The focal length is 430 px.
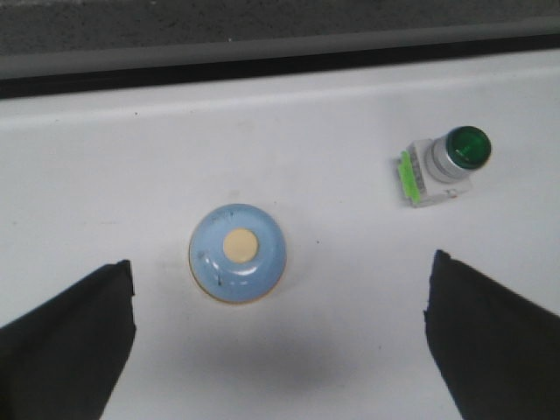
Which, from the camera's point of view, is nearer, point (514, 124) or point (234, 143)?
point (234, 143)

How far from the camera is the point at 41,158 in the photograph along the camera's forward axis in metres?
0.28

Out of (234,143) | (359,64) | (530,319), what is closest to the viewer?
(530,319)

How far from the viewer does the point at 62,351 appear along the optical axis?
74mm

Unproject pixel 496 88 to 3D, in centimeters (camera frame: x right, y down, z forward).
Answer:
(17.7, -8.3, 35.4)

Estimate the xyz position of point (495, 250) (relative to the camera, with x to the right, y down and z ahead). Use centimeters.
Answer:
(15.5, 4.3, 31.2)

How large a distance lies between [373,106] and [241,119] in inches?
4.03

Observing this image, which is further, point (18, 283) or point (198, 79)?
point (198, 79)

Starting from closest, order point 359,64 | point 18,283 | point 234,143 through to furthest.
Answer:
point 18,283 → point 234,143 → point 359,64

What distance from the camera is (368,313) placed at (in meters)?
0.29

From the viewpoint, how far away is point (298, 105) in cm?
32.3

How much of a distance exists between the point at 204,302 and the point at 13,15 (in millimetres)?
187

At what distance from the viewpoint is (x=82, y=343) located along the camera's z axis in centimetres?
8.1

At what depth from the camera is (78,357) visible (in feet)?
0.26

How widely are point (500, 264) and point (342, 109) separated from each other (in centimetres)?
16.0

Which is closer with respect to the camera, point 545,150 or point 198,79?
point 198,79

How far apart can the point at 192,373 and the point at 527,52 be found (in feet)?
1.20

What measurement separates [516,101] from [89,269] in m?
0.34

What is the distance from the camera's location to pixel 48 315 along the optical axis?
0.08 m

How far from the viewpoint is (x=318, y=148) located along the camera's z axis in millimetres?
315

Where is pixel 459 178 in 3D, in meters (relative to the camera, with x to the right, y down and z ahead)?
(0.107, -0.007, 0.257)

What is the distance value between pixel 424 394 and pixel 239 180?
0.18 metres

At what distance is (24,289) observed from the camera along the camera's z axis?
25.8 centimetres
